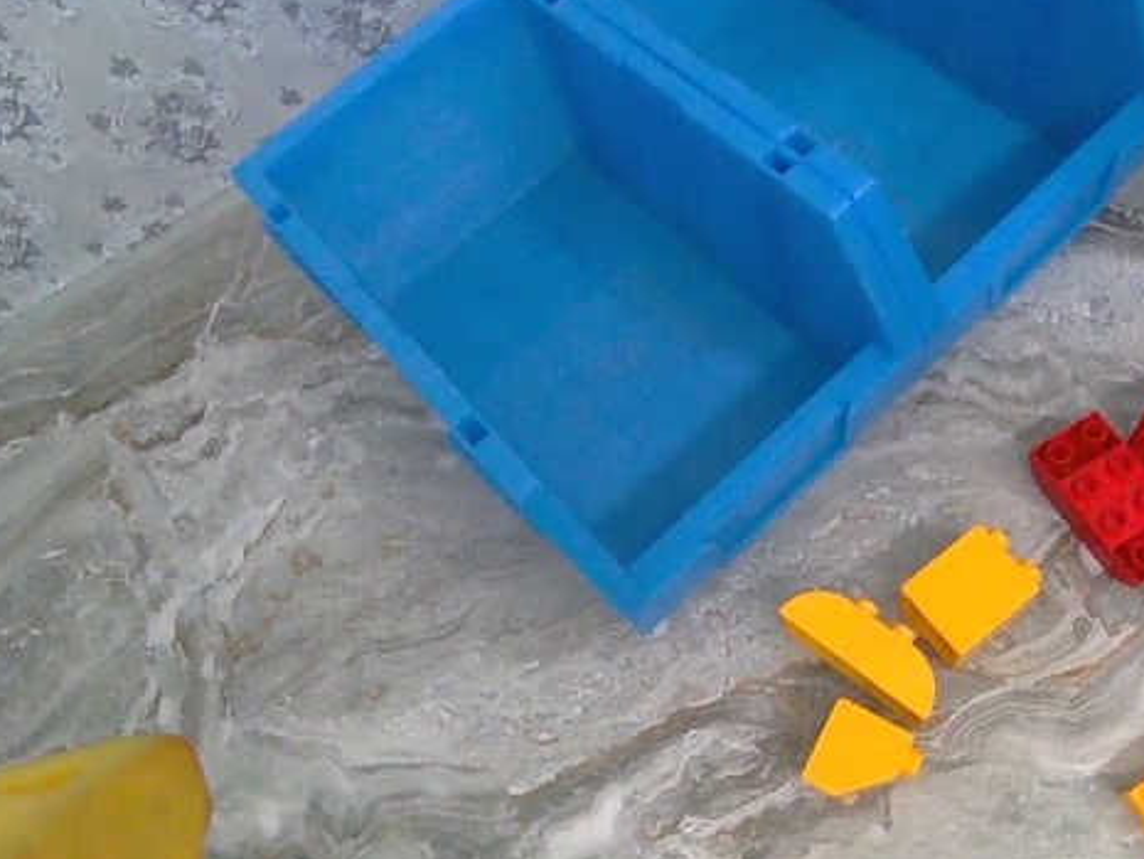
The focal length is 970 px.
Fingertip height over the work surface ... 29.0 centimetres
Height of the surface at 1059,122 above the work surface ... 1.8 centimetres
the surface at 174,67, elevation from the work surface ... 6.7 centimetres
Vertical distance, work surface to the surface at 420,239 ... 3.0 centimetres
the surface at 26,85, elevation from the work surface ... 9.7 centimetres
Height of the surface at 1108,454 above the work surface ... 2.2 centimetres
